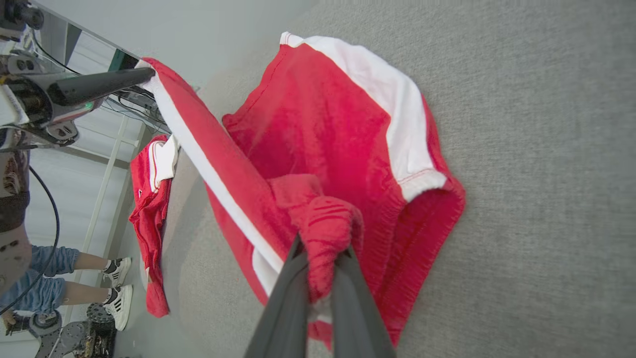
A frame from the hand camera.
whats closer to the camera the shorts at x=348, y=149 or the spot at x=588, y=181 The spot at x=588, y=181.
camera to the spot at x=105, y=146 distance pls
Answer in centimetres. 199.2cm.
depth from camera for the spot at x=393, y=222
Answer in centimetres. 14.7cm.
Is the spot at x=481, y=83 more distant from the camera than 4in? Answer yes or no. Yes.
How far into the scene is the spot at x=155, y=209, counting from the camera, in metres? 0.451m.
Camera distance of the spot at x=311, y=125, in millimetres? 205mm.
